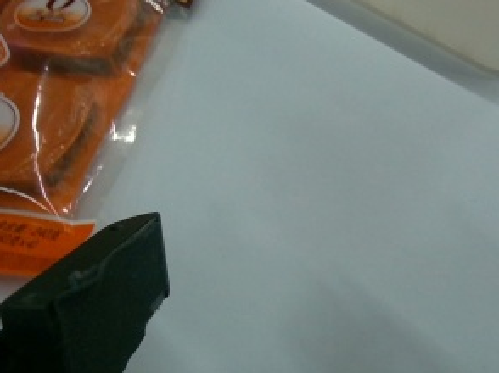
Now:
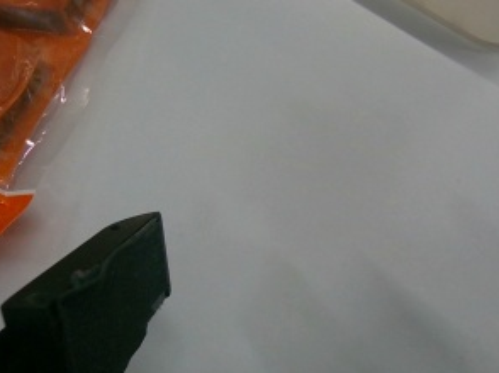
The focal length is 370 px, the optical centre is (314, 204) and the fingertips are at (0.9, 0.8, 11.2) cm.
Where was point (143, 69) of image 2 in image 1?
[181, 106]
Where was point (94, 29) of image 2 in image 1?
[137, 72]
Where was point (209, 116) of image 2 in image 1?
[242, 146]
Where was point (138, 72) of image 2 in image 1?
[177, 109]
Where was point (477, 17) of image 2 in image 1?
[485, 49]
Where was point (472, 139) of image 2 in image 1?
[482, 159]
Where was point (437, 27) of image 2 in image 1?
[447, 57]
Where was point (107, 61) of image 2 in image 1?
[150, 100]
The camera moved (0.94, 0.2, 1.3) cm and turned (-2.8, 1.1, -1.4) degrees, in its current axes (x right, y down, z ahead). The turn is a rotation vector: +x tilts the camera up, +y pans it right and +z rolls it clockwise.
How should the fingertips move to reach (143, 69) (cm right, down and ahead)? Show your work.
Same point in image 1: (181, 106)
Lens distortion: small
With the camera's turn undone = (181, 106) rotated by (2.8, -1.1, 1.4) degrees = (174, 82)
Disparity in x = 174 - 143 = 31 px
Pixels from centre = 174 - 314 = -140 px
Depth = (focal length × move right - pixels from centre × move ahead) / disparity = (370 × 0.94 - (-140) × 1.3) / 31 = (347.8 - (-182)) / 31 = 529.8 / 31 = 17.1 cm
Right of the camera = (x - centre x) × depth / focal length = (143 - 314) × 17.1 / 370 = -7.9 cm
Down from the camera = (y - centre y) × depth / focal length = (69 - 204) × 17.1 / 370 = -6.2 cm
Offset = (right, down, depth) - fingertips = (-7.9, -6.2, 17.1) - (0.9, 0.8, 11.2) = (-8.8, -7.0, 5.9) cm
If I closed now, would that point be between the fingertips? no
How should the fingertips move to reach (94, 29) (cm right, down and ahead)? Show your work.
Same point in image 1: (137, 72)
Lens distortion: small
With the camera's turn undone = (137, 72) rotated by (2.8, -1.1, 1.4) degrees = (128, 45)
Disparity in x = 128 - 94 = 34 px
Pixels from centre = 128 - 314 = -186 px
Depth = (focal length × move right - pixels from centre × move ahead) / disparity = (370 × 0.94 - (-186) × 1.3) / 34 = (347.8 - (-241.8)) / 34 = 589.6 / 34 = 17.3 cm
Right of the camera ≈ -10.4 cm
Down from the camera ≈ -8.3 cm
Offset = (right, down, depth) - fingertips = (-10.4, -8.3, 17.3) - (0.9, 0.8, 11.2) = (-11.3, -9.1, 6.1) cm
If I closed now, would that point be between the fingertips? no
